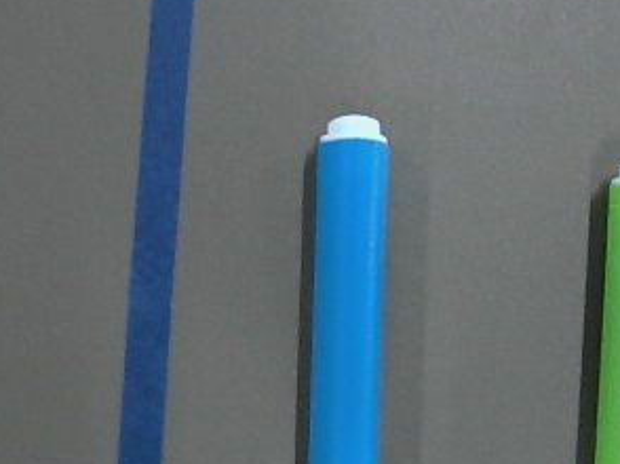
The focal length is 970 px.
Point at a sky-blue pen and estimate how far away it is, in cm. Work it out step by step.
Pixel: (355, 152)
Endpoints: (311, 421), (378, 423)
Size in the image = sqrt((378 - 311)^2 + (423 - 421)^2) = 67 px
Actual size: about 1.5 cm
Depth = focal length * actual size / size in the image = 970 * 1.5 / 67 = 21.7 cm
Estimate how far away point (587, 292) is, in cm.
22.7
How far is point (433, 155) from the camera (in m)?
0.229
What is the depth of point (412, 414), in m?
0.223
